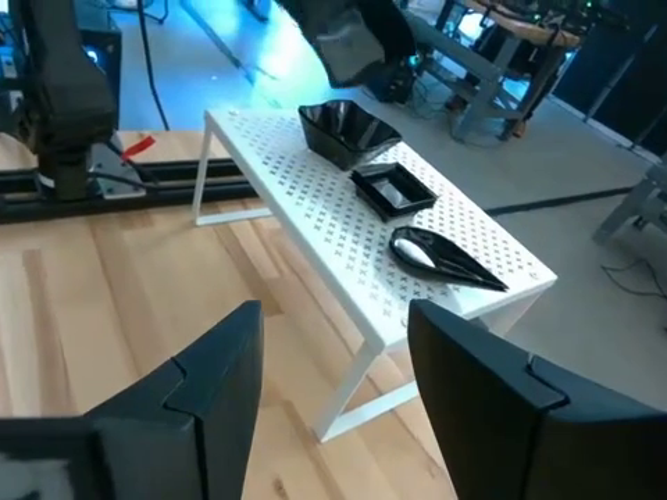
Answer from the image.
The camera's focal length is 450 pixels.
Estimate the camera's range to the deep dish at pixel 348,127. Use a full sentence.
The depth of the deep dish at pixel 348,127 is 48.5 centimetres.

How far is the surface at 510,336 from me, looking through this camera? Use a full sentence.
Measured from the camera, the surface at 510,336 is 193.7 centimetres away.

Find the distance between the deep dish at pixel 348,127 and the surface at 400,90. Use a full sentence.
The 3D distance between the deep dish at pixel 348,127 and the surface at 400,90 comes to 334.2 centimetres.

